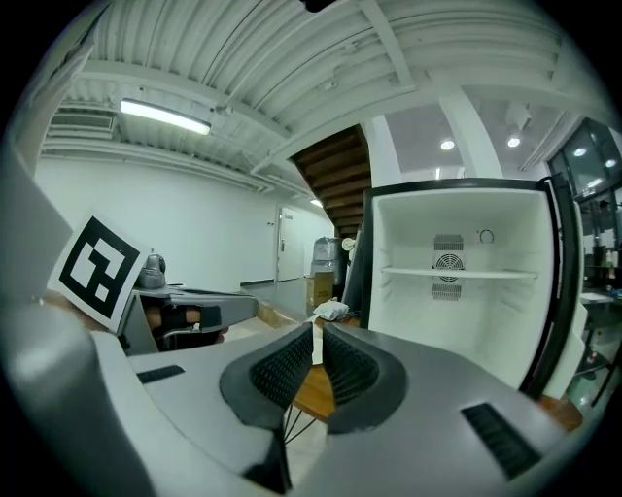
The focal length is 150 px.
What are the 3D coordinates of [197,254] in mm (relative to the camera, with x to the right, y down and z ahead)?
(-2639, 23, 2907)

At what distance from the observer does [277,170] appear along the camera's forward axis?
3.13 m

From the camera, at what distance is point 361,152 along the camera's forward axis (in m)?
2.22

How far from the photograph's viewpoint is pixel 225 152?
8.556 ft

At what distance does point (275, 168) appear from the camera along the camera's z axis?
10.031ft

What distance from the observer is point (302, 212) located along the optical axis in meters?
4.97

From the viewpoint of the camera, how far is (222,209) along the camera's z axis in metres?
3.26

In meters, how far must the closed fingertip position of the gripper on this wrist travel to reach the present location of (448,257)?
0.50

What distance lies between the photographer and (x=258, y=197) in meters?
3.90

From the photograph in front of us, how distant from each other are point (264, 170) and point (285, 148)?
3.343ft

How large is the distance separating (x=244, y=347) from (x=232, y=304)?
0.08m

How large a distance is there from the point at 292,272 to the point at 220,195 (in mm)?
3061

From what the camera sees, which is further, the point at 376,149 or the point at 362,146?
the point at 362,146

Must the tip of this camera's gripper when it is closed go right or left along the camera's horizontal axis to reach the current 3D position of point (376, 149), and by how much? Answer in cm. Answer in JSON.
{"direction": "right", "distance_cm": 84.1}

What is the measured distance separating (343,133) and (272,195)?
276.6 cm

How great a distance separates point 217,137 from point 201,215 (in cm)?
177.1

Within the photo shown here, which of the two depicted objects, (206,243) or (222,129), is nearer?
(222,129)

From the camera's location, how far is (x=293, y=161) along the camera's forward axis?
2783 mm

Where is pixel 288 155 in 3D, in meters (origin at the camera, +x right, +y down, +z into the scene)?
(-0.468, -1.913, 2.544)

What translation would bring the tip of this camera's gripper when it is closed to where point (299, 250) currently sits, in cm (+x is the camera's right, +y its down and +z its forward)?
(-40.9, -14.7, 482.8)

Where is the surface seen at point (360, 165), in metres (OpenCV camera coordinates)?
(0.907, -1.677, 2.479)

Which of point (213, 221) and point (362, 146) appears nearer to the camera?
point (362, 146)

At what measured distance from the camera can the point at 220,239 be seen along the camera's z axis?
3267 mm

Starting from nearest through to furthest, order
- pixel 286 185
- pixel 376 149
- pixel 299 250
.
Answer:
pixel 376 149, pixel 286 185, pixel 299 250

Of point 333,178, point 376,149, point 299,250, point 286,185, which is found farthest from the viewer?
point 299,250

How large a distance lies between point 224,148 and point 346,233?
3596 millimetres

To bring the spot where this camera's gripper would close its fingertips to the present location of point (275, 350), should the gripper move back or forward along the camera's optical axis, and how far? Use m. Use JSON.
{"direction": "back", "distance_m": 0.039}
